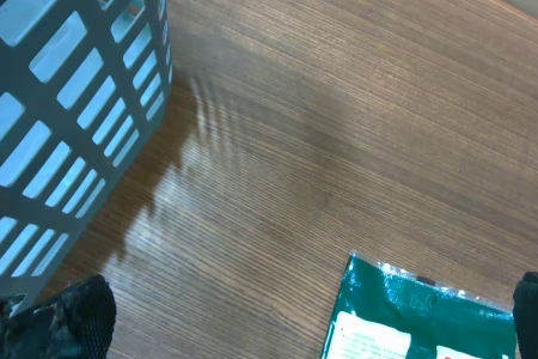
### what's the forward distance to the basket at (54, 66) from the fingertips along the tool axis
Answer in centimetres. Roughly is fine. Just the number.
8

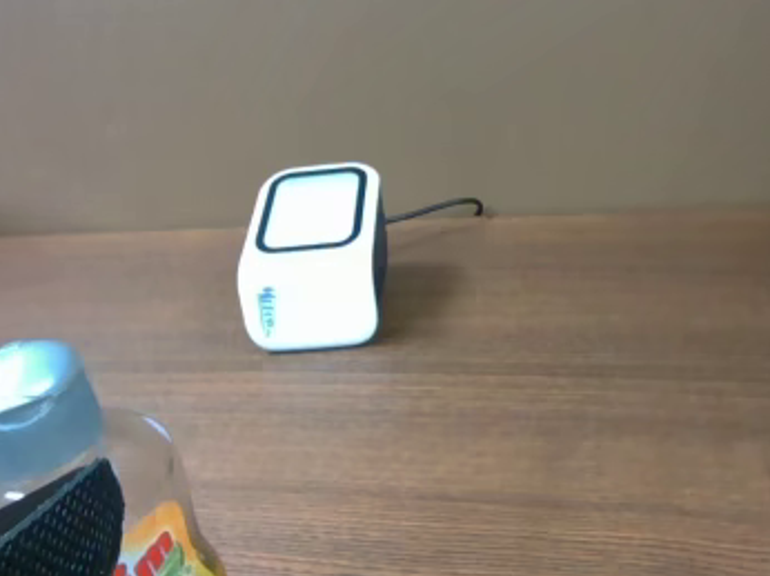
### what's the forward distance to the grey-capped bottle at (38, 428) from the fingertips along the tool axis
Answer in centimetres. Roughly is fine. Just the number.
7

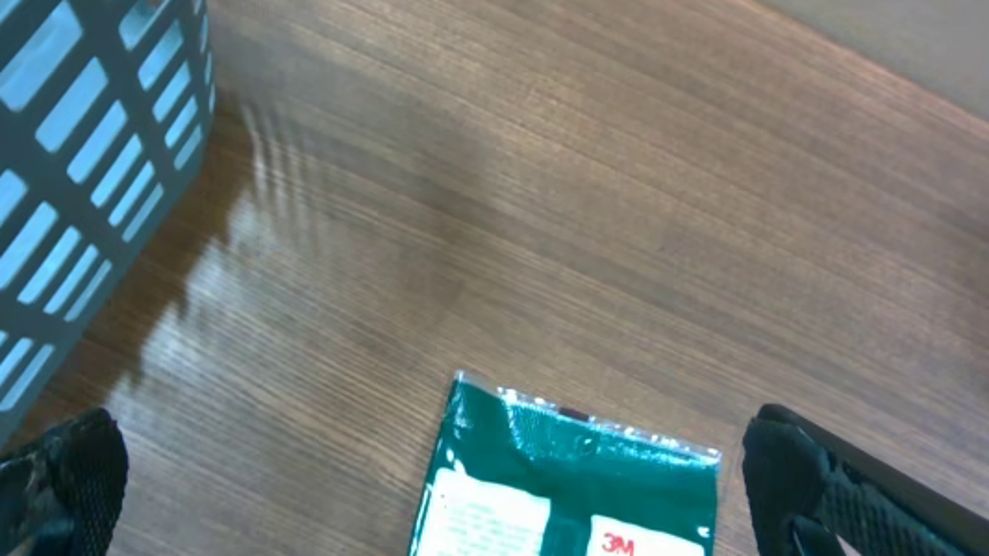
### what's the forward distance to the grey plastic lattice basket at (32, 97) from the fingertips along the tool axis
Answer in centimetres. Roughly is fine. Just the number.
7

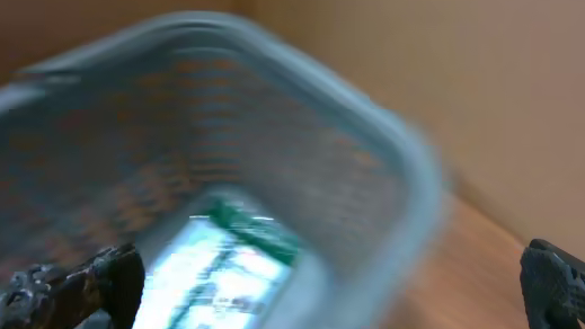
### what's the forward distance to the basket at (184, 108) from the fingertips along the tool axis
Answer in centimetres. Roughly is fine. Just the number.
31

